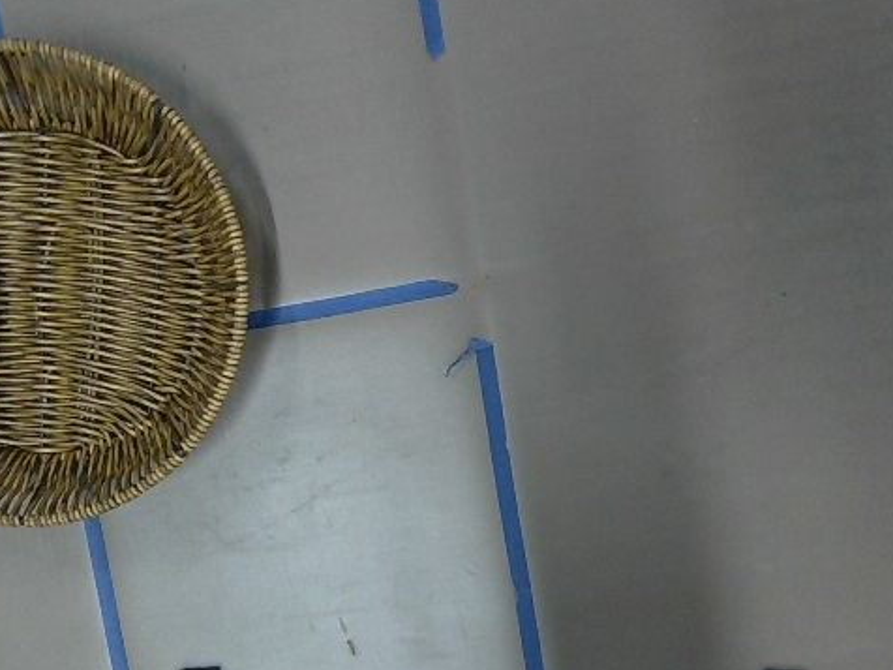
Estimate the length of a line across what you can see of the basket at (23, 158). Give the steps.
True size ≈ 25.2 cm
Opposite edges: (21, 42), (21, 524)
Size in pixels = 524 − 42 = 482 px
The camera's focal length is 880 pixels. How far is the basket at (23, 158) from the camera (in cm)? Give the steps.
Distance = focal length × true size ÷ size in pixels = 880 × 25.2 ÷ 482 = 46.0 cm
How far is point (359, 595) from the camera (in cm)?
50.3
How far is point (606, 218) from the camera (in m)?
0.465
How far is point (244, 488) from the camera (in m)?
0.499
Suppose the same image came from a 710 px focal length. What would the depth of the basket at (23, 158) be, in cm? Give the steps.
Distance = focal length × true size ÷ size in pixels = 710 × 25.2 ÷ 482 = 37.1 cm
